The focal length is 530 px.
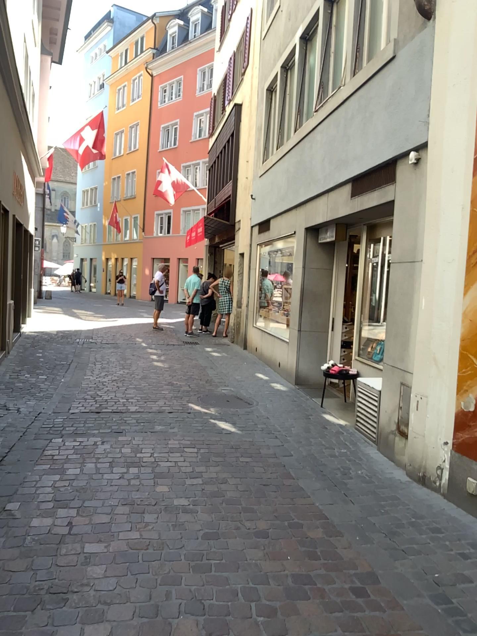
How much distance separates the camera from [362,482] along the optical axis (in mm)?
3928

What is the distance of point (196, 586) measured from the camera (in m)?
2.42

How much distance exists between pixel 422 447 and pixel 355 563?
4.74ft

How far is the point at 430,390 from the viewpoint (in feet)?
12.6

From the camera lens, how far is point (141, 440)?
14.9 ft

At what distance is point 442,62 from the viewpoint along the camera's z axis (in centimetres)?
375

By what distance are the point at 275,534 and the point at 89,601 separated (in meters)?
1.11

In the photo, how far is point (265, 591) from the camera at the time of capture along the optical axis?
243 centimetres

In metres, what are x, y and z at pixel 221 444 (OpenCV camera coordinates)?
(-0.16, 1.11, 4.59)

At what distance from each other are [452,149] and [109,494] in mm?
3261

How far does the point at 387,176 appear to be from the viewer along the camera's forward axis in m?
4.91

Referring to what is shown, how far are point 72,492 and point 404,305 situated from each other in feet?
9.53

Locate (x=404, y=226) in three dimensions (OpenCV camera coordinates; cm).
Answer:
(137, -75, 441)

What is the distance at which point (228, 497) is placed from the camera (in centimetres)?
349

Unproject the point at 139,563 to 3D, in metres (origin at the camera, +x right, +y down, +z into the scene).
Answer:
(-0.49, 1.20, 2.58)

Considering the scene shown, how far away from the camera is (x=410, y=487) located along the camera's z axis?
3859 millimetres

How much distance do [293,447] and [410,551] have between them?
182 cm

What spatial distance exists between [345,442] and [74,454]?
94.1 inches
